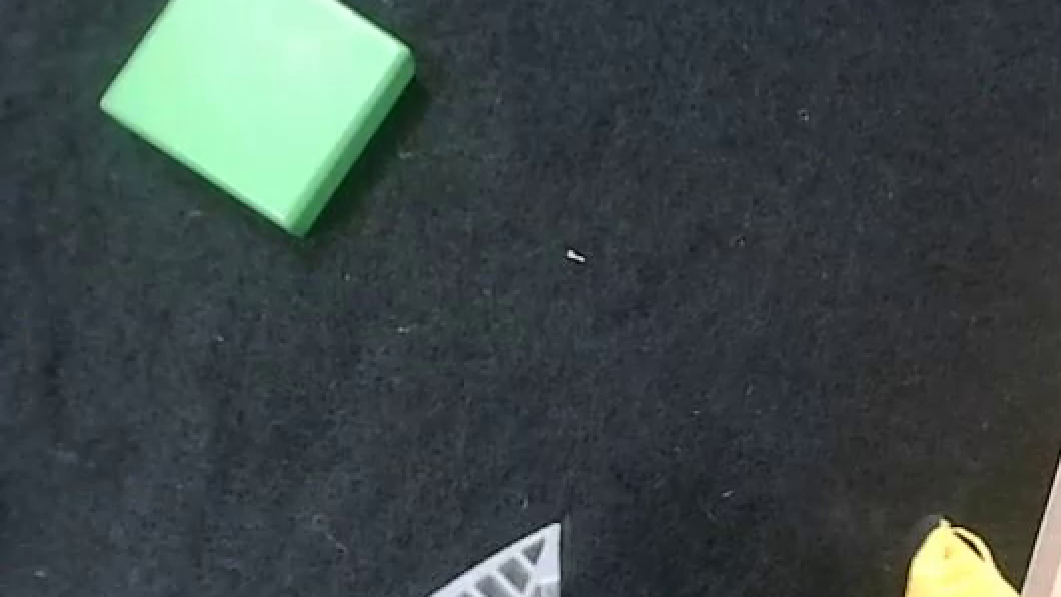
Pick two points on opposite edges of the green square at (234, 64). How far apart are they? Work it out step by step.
Actual size ~ 3.8 cm
Opposite edges: (159, 14), (363, 151)
Apparent size = sqrt((363 - 159)**2 + (151 - 14)**2) = 246 px
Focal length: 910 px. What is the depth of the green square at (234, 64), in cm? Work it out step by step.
Depth = focal length * actual size / apparent size = 910 * 3.8 / 246 = 14.1 cm
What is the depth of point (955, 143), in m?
0.165
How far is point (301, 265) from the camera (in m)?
0.154
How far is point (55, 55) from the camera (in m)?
0.152
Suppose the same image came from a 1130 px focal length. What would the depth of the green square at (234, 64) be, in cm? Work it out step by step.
Depth = focal length * actual size / apparent size = 1130 * 3.8 / 246 = 17.5 cm
